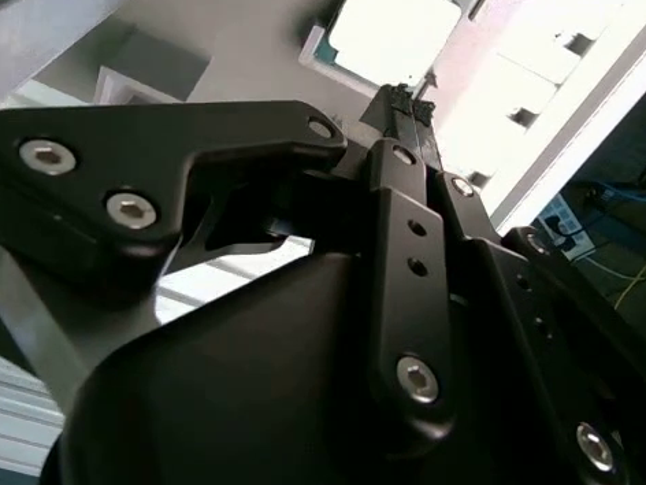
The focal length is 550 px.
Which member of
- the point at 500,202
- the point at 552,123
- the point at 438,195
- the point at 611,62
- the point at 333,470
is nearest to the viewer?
the point at 333,470

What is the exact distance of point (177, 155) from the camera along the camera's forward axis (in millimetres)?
90

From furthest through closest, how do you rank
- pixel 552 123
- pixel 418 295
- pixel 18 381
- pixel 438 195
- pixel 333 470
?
pixel 18 381 > pixel 552 123 > pixel 438 195 > pixel 418 295 > pixel 333 470

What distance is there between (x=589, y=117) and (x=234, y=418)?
24.2 cm

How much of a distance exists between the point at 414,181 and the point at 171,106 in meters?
0.053

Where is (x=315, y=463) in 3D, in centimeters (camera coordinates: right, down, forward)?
(-0.1, 2.5, 6.3)

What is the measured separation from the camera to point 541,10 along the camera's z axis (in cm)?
21.8

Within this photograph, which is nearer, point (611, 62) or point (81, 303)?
point (81, 303)

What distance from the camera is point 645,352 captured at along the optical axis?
4.20 inches

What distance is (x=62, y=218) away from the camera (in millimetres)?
71

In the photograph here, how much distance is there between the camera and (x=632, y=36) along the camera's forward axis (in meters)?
0.221

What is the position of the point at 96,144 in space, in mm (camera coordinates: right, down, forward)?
(-34, -15, 83)

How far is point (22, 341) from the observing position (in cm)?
8.0

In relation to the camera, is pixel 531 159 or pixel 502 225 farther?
pixel 502 225

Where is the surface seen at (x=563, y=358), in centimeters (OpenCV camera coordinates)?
(3.9, 1.9, 8.7)

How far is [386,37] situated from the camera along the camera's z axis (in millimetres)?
210

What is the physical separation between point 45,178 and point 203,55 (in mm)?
180

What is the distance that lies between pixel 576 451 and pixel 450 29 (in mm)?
176

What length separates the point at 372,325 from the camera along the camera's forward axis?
0.075 meters

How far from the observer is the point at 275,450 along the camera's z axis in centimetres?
6.2

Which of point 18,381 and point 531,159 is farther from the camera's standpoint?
point 18,381

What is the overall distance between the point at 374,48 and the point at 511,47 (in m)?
0.064

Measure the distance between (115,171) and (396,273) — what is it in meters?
0.045
